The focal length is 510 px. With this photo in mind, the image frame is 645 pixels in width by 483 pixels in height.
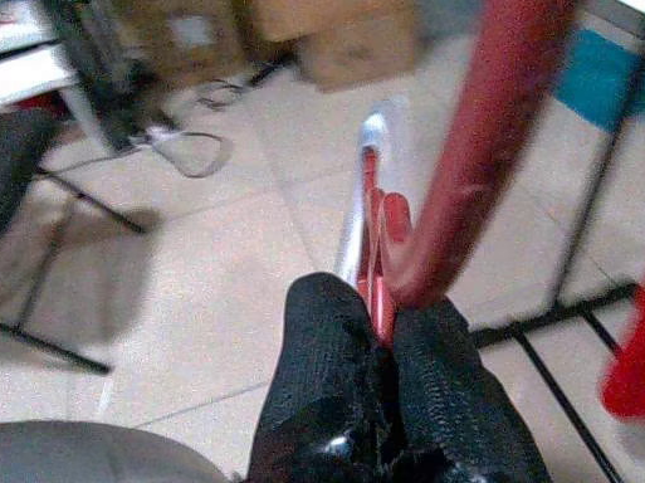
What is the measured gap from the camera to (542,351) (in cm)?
87.0

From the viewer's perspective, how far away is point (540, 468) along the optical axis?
0.06m

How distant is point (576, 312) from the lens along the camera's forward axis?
921mm

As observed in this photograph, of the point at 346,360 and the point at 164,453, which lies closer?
the point at 346,360

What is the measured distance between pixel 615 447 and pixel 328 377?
0.87 m

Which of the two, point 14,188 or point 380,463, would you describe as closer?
point 380,463

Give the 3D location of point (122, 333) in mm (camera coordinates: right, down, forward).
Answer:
(-412, 191, 1042)

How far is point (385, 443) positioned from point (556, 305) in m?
0.91

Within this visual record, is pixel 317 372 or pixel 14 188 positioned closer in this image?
pixel 317 372

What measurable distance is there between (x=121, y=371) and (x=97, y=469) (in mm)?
675

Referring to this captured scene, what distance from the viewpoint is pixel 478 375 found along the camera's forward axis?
0.213ft

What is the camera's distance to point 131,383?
3.115ft

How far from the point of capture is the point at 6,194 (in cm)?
83.7

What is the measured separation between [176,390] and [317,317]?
3.043 ft

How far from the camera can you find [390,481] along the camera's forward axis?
5.9 cm

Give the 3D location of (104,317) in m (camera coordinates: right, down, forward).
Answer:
(-0.466, 0.163, 1.084)

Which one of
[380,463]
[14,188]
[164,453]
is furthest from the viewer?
[14,188]

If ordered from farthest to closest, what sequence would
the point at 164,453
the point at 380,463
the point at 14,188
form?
the point at 14,188 → the point at 164,453 → the point at 380,463

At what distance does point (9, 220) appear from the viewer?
830mm

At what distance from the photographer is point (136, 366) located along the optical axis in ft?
3.20

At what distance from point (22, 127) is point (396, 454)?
109.4 centimetres

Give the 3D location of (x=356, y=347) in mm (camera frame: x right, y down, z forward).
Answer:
(5, 14, 67)

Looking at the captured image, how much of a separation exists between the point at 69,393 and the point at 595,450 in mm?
919
